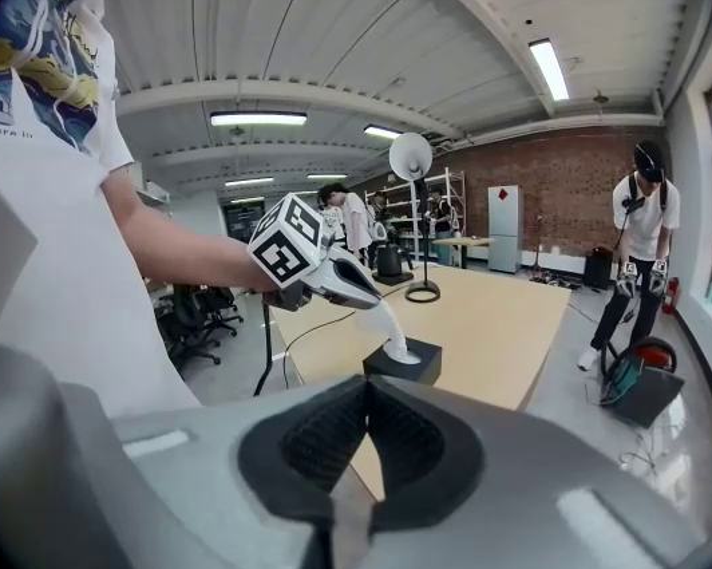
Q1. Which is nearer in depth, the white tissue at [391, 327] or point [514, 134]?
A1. The white tissue at [391, 327].

